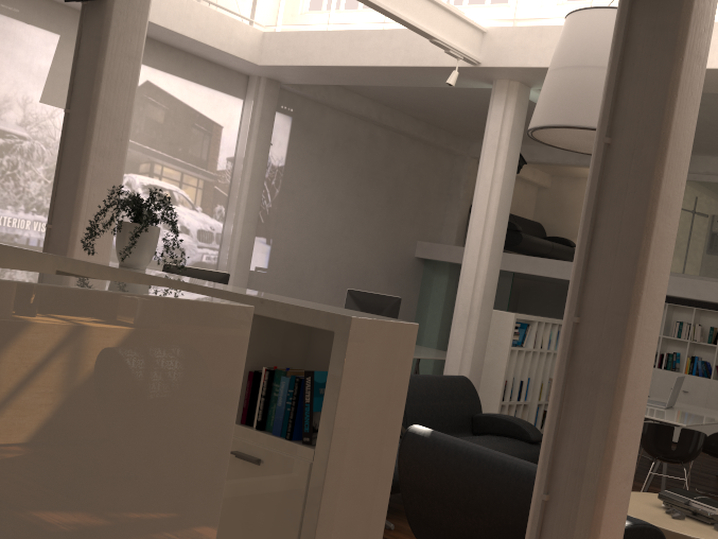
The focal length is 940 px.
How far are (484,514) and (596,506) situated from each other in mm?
1273

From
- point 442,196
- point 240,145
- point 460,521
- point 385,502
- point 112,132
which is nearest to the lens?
point 385,502

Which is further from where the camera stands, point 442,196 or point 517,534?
point 442,196

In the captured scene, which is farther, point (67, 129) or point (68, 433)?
point (67, 129)

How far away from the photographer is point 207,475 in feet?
12.2

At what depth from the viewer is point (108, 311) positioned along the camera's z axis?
3276 mm

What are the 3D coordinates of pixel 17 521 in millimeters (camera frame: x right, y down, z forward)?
(-1110, 821, 3102)

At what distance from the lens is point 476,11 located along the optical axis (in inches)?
535

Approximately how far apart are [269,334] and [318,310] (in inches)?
18.8

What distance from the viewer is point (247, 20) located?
1461cm

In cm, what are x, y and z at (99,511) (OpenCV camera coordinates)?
(-92, 86, 335)

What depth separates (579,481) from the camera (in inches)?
188

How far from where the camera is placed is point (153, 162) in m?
14.6

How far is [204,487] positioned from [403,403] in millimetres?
1305

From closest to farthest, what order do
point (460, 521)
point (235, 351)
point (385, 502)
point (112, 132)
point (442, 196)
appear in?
point (235, 351), point (385, 502), point (460, 521), point (112, 132), point (442, 196)

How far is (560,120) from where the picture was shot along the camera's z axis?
811 centimetres

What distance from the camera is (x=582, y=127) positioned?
796cm

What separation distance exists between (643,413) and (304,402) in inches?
73.1

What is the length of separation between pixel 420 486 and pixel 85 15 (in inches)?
184

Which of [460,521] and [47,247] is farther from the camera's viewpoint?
[47,247]

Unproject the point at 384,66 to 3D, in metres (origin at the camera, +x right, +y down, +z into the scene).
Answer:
(0.36, -2.81, 13.14)

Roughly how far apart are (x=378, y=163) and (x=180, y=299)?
15.4 meters

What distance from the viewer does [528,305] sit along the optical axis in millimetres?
23688
